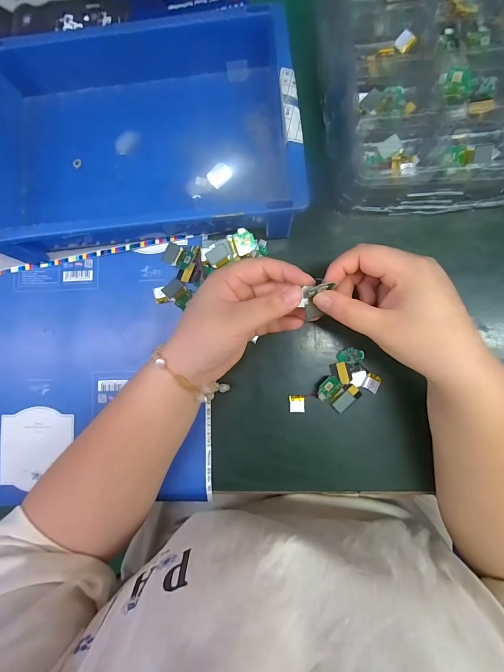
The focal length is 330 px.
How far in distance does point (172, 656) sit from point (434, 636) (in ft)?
0.47

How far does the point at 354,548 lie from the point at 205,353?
0.18 metres

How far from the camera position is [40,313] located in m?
0.34

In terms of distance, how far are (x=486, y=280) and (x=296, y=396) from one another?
0.23 meters

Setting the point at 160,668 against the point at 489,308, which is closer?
the point at 160,668

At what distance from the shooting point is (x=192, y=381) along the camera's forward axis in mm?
268

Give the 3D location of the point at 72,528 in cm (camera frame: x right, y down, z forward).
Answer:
(-14.0, 14.7, 26.4)

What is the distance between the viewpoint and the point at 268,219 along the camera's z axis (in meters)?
0.32

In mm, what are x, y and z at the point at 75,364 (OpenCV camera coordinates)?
(-184, 27, 340)

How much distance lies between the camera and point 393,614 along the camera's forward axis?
20.3 centimetres

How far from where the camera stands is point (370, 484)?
0.32 metres

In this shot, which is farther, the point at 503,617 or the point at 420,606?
the point at 503,617

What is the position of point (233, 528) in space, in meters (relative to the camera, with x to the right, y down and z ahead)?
(-0.015, 0.146, 0.265)

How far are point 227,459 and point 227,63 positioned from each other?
1.368 feet

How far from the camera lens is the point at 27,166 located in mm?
335

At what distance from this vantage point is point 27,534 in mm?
267

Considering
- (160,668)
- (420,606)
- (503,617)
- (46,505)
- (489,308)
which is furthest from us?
(489,308)

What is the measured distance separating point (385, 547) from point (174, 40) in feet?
1.62

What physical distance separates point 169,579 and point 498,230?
1.395ft

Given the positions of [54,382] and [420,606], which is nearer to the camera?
[420,606]

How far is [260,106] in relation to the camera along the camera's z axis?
333 mm

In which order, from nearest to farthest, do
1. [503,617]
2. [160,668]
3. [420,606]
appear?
1. [160,668]
2. [420,606]
3. [503,617]

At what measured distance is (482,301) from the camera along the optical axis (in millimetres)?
330
